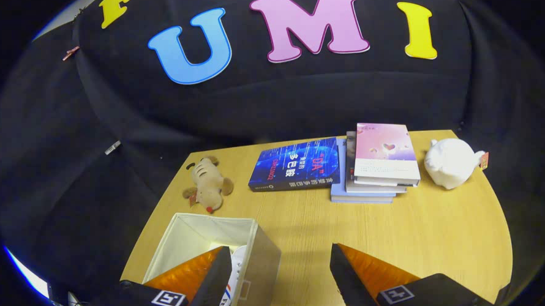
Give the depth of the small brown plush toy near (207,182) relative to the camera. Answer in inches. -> 24.4 in
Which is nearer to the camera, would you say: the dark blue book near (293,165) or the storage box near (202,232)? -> the storage box
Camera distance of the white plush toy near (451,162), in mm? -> 376 mm
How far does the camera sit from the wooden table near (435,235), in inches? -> 13.6 in
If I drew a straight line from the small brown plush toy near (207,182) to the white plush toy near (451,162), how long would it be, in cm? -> 71.8 cm
